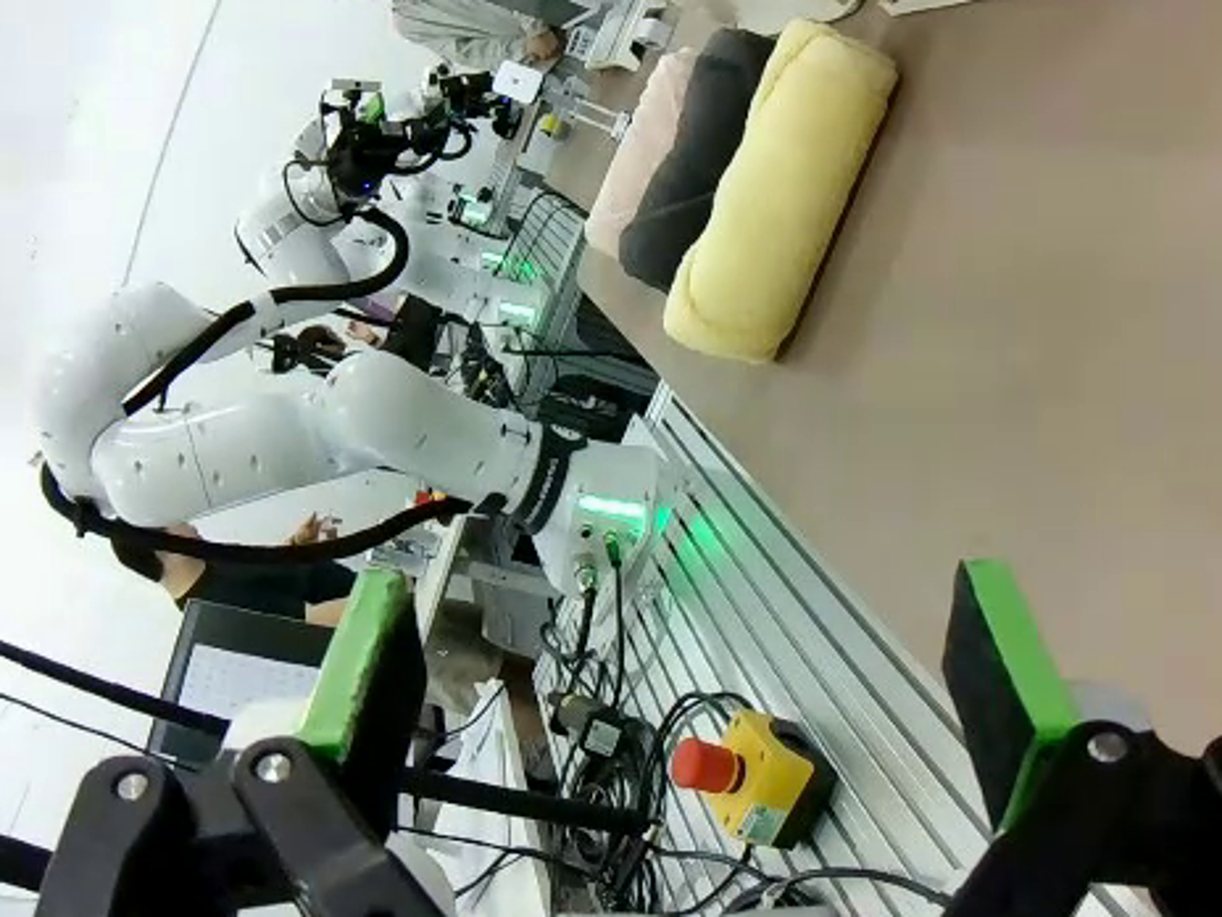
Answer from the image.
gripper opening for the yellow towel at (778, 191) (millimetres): 79
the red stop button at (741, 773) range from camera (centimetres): 62
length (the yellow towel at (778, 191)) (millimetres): 207
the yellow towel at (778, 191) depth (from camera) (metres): 0.56
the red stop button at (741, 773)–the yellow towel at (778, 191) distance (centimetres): 40
